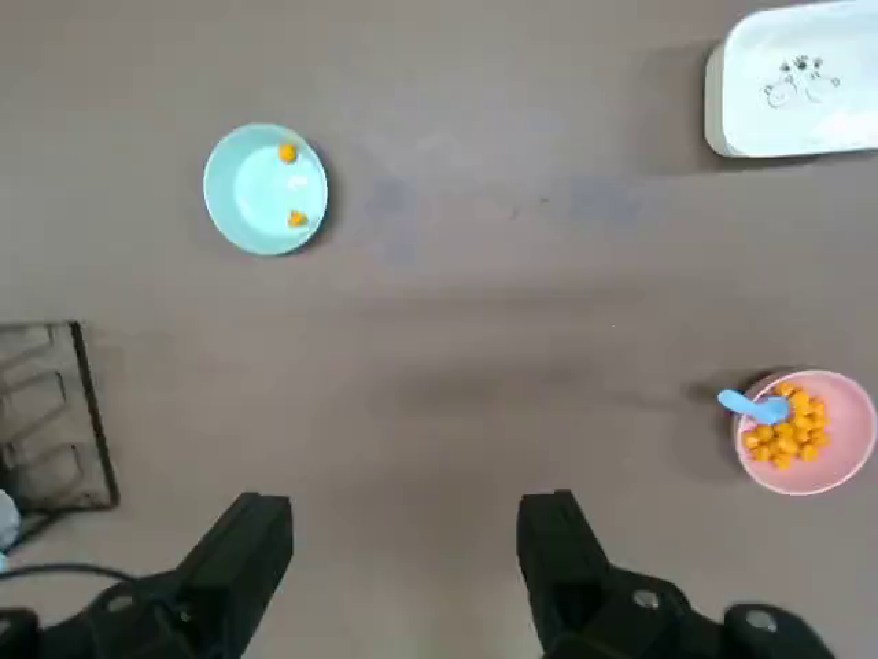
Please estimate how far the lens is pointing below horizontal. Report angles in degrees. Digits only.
78
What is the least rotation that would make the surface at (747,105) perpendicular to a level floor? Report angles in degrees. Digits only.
87
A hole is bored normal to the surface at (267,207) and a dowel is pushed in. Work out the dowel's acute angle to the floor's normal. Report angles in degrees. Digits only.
2
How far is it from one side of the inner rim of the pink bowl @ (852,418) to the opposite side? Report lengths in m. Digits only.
0.128
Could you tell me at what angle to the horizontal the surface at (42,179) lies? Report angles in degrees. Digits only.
0
